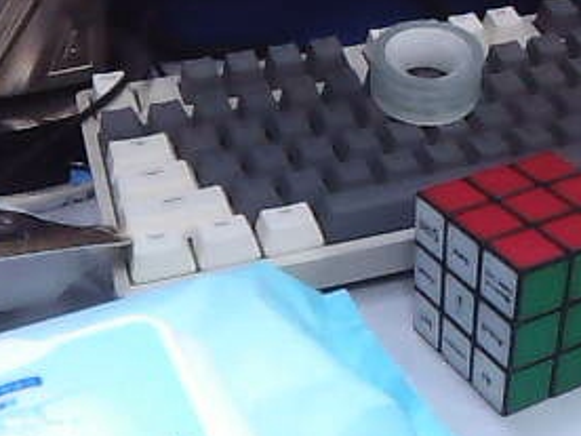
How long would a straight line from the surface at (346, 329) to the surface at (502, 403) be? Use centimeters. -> Around 6.0 cm
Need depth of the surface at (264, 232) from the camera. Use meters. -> Around 0.352 m
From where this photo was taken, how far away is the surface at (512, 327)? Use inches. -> Around 11.1 in
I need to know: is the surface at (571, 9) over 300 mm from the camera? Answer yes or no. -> Yes
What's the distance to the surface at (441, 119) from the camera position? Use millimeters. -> Around 394 mm
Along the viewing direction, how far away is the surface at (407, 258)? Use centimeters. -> Around 36.1 cm
